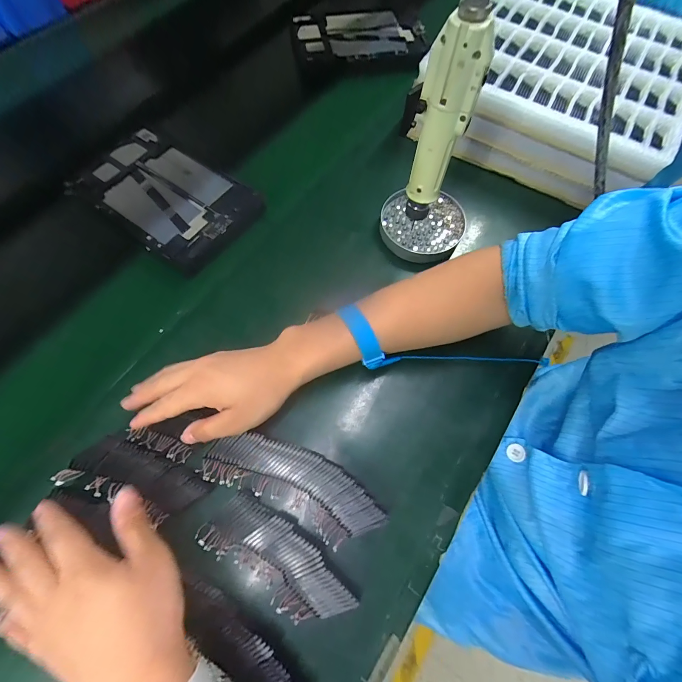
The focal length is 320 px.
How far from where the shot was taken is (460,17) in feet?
0.687

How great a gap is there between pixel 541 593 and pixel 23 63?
4.119 ft

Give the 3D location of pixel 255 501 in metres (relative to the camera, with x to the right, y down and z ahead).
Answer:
(-0.086, 0.161, 0.324)

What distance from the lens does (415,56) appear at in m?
0.561

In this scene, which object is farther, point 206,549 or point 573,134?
point 573,134

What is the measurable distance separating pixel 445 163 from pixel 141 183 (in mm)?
420

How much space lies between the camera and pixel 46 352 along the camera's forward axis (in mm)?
436

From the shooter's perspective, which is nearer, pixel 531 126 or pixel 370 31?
pixel 531 126

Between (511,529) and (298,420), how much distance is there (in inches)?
10.04

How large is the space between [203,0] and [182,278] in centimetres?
76.1

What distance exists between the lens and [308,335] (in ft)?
1.081

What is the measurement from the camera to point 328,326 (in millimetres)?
332

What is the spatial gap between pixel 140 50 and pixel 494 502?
1.201 metres

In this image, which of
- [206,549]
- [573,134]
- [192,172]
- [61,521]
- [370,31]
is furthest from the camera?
[370,31]

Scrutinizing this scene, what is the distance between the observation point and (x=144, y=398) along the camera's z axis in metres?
0.327

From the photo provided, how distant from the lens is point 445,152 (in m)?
0.289

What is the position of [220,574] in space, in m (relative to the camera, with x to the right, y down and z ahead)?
(-0.112, 0.217, 0.302)

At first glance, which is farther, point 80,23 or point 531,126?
point 80,23

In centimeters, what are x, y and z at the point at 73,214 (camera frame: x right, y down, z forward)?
(-41.9, -19.8, 50.8)

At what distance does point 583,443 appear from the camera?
0.308 meters

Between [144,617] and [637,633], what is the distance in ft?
1.052

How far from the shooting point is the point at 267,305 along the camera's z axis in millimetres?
475

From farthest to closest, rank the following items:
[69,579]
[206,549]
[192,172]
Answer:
[192,172] > [206,549] > [69,579]
